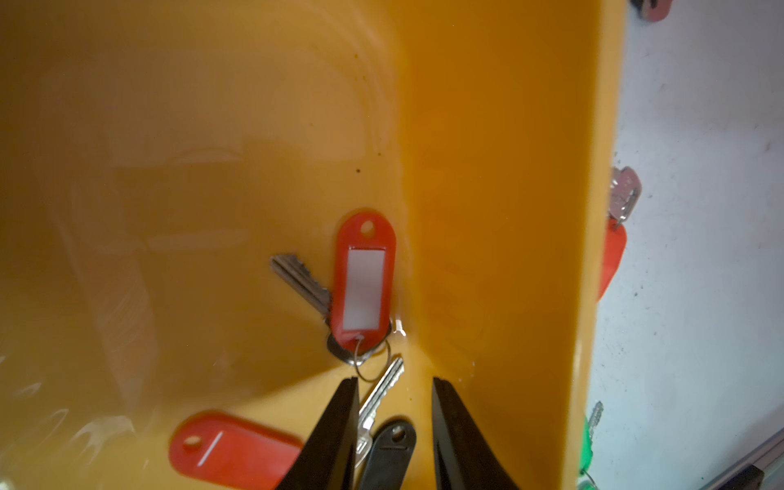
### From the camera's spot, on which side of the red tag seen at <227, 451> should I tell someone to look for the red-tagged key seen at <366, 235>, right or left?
Right

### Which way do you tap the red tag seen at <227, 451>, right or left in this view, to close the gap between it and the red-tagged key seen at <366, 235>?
Right

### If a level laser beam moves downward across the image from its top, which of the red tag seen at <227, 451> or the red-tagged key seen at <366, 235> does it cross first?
The red-tagged key

